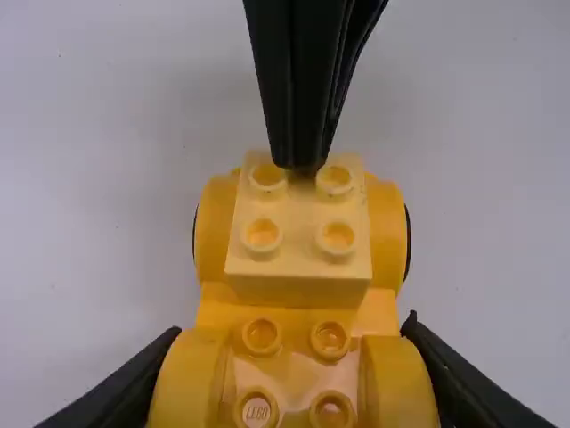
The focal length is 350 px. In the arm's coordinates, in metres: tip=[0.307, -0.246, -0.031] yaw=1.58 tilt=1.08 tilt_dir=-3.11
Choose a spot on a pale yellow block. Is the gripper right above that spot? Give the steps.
Pale yellow block: at (299, 259)
Where the gripper would land: (294, 343)
Offset right in the picture ≈ 0.003 m
Offset up in the picture ≈ 0.009 m
Picture right, in the arm's axes = (cos(yaw), sin(yaw)) = (cos(1.58), sin(1.58)) = (-0.009, 1.000)
Picture up, in the arm's axes = (-sin(yaw), cos(yaw)) = (-1.000, -0.009)
Move = offset right × picture right + offset up × picture up = 0.003 × (-0.009, 1.000) + 0.009 × (-1.000, -0.009) = (-0.009, 0.003) m
Goal = tip + move = (0.307, -0.246) + (-0.009, 0.003) = (0.298, -0.243) m
Length of the move = √((-0.009)² + 0.003²) = 0.009 m
Lined up (within 0.02 m)? 0.009 < 0.02, so yes
